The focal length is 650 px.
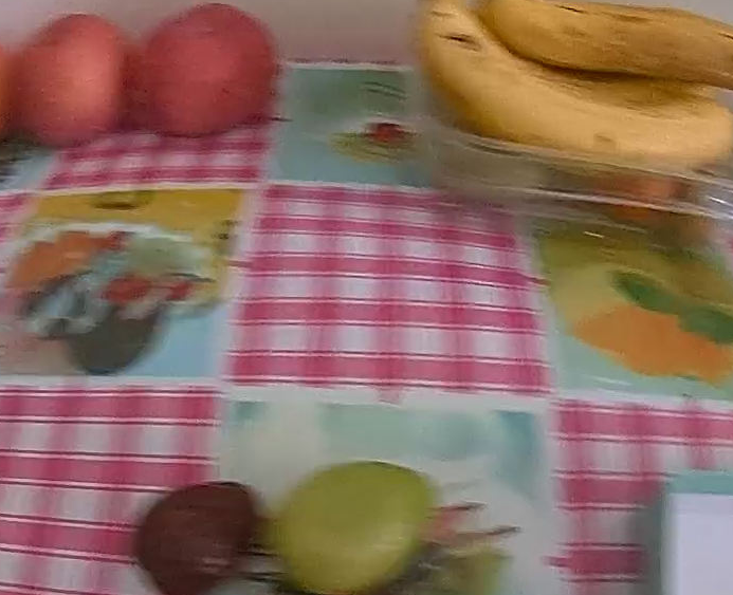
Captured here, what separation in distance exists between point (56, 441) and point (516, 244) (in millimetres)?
201

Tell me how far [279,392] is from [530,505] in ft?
0.304

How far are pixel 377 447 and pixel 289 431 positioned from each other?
0.097ft

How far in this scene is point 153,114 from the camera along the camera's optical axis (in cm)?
30.7

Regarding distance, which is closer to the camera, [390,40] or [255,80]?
[255,80]

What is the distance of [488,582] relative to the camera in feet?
0.599

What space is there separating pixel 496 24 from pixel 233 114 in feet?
0.439

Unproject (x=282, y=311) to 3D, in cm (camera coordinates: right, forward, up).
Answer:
(-3.1, 24.3, -0.5)

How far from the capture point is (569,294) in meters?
0.255

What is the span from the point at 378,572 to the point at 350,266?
12.9cm

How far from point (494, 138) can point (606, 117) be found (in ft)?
0.156

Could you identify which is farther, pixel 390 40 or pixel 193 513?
pixel 390 40

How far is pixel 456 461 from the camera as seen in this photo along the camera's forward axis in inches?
8.14

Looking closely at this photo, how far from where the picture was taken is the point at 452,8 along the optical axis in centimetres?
24.3

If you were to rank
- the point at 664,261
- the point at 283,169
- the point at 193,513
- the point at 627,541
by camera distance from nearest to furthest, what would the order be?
1. the point at 193,513
2. the point at 627,541
3. the point at 664,261
4. the point at 283,169

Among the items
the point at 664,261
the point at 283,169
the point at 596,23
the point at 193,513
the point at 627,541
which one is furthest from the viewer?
the point at 283,169

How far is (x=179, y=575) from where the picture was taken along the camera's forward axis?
6.34 inches

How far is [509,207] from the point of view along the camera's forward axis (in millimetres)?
295

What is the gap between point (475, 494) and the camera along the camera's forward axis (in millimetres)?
200

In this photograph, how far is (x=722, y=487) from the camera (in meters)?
0.182

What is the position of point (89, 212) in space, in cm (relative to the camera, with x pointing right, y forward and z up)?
(-12.5, 28.0, 4.4)

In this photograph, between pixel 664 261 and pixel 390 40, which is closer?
pixel 664 261

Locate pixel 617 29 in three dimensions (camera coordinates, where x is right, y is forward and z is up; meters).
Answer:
(0.108, 0.254, 0.123)
